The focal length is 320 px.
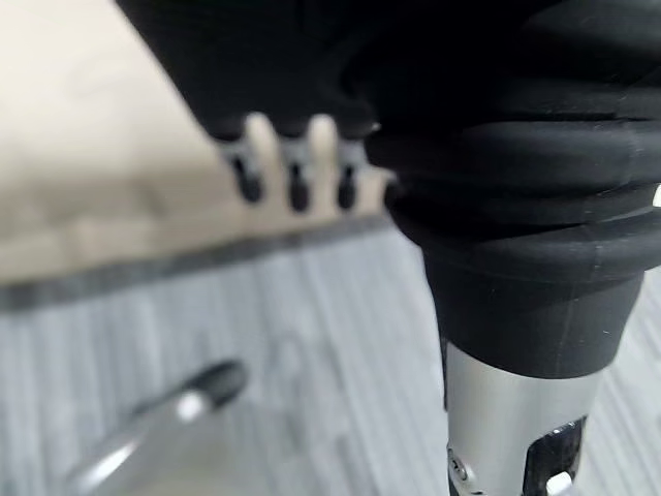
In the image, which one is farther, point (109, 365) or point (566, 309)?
point (109, 365)

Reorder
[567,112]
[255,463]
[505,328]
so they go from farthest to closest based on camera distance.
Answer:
[255,463] → [505,328] → [567,112]

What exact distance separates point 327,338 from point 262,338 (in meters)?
0.118

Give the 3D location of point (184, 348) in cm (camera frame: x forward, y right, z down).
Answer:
(54.4, -25.7, 13.8)

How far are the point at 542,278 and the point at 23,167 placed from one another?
496mm

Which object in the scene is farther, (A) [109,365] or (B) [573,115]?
(A) [109,365]

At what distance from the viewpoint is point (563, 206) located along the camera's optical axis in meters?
0.070

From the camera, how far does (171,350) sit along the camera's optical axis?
53.8cm

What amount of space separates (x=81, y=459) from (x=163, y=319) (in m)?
0.217

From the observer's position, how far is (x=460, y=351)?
10.4cm

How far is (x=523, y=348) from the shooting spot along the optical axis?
0.297ft

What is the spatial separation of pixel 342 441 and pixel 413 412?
136 mm

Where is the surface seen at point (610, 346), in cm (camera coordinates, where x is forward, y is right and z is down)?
(8.9, 7.5, 2.2)

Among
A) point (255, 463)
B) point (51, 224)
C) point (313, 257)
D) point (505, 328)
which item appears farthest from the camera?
point (313, 257)

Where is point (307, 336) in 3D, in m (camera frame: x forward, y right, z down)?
(0.594, -0.056, 0.129)

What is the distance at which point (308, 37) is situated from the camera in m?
0.071

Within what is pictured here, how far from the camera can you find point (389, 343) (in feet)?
2.022

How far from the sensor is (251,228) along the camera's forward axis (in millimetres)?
607

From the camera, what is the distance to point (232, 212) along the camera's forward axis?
53.8 centimetres

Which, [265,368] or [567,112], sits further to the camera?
[265,368]

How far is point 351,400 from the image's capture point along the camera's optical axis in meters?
0.563

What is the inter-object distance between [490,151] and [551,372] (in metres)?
0.065

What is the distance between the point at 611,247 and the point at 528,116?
0.033 meters
